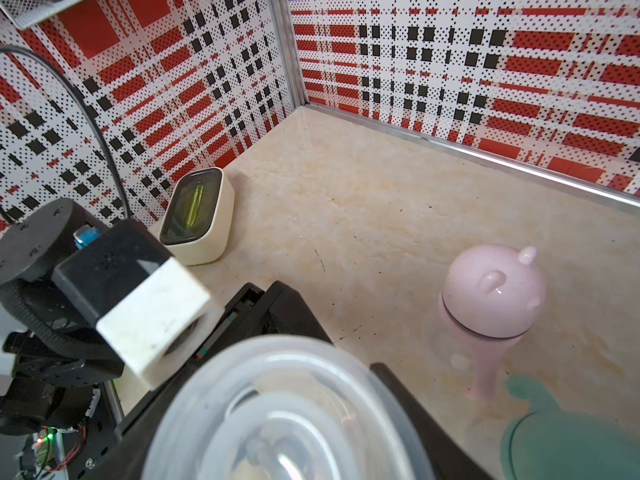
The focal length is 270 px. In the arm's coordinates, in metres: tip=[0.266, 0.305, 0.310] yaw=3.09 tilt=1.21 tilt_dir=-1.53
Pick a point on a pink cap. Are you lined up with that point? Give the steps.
Pink cap: pixel (492, 291)
Going straight down, the gripper lands at: (345, 465)
Gap right in the image ≈ 0.137 m
Gap up in the image ≈ 0.083 m
Image right, in the arm's axes = (cos(yaw), sin(yaw)) = (cos(3.09), sin(3.09)) = (-0.999, 0.052)
Image up, in the arm's axes = (-sin(yaw), cos(yaw)) = (-0.052, -0.999)
Move = gap right × image right + gap up × image up = 0.137 × (-0.999, 0.052) + 0.083 × (-0.052, -0.999) = (-0.141, -0.076) m
Goal = tip + move = (0.266, 0.305) + (-0.141, -0.076) = (0.125, 0.229) m
Distance to move = √((-0.141)² + (-0.076)²) = 0.160 m
Lined up (within 0.02 m)? 0.160 ≥ 0.02, so no
